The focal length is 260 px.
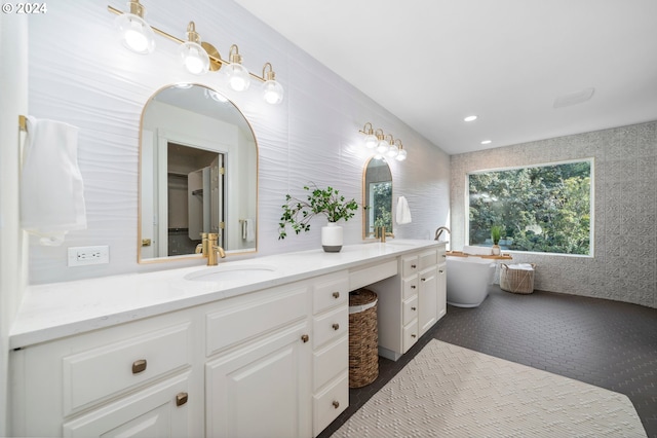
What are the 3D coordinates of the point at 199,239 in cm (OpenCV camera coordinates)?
(-73, 11, 149)

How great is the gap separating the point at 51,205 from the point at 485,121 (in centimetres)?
420

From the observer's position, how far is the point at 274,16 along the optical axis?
69.6 inches

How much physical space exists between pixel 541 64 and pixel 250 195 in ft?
8.65

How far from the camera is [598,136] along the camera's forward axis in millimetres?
3859

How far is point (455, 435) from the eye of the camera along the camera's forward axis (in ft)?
4.67

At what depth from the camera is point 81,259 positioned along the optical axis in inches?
43.2

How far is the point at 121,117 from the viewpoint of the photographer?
1.21 m

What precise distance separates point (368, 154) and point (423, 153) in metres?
1.66

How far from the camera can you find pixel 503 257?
3.65m

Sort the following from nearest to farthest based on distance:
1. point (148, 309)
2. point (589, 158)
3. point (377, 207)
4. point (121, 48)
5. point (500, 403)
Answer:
point (148, 309) → point (121, 48) → point (500, 403) → point (377, 207) → point (589, 158)

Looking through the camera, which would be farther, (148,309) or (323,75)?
(323,75)

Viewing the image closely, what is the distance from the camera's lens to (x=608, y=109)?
10.2ft

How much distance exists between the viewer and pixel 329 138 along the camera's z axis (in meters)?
2.35

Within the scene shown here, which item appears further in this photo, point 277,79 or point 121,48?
point 277,79

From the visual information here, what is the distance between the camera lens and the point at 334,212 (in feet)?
6.78

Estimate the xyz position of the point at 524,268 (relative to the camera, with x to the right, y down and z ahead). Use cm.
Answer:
(305, 78, 410)

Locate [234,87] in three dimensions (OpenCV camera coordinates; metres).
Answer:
(-0.53, -0.74, 1.49)

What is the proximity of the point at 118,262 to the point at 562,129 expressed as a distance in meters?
5.27

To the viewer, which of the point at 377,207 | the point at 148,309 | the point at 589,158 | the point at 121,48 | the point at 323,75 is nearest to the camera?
the point at 148,309

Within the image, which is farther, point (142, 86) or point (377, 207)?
point (377, 207)

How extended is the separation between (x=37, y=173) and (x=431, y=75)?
2746 millimetres

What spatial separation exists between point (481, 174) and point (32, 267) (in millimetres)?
5763
